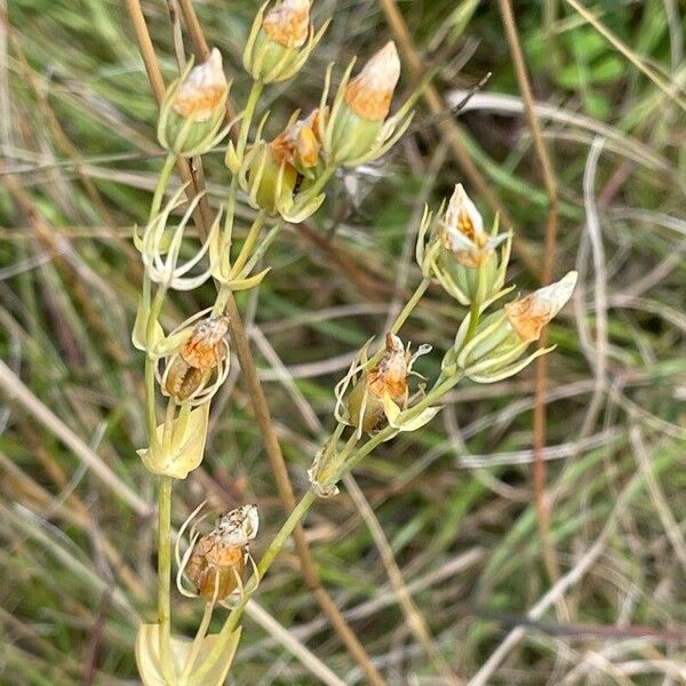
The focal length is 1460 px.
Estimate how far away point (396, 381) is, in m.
0.14
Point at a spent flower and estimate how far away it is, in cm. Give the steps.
Pixel: (508, 334)
Opposite edges: (447, 374), (576, 277)
Apparent size = sqrt((576 - 447)^2 + (374 - 277)^2) = 161 px
Physical size ≈ 1.5 cm
Depth = focal length * physical size / apparent size = 1460 * 1.5 / 161 = 13.6 cm
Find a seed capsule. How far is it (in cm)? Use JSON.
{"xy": [381, 388], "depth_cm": 14.1}
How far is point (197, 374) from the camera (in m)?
0.14
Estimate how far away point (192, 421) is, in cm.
14.7
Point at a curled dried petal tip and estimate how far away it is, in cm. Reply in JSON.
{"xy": [375, 85], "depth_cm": 13.5}
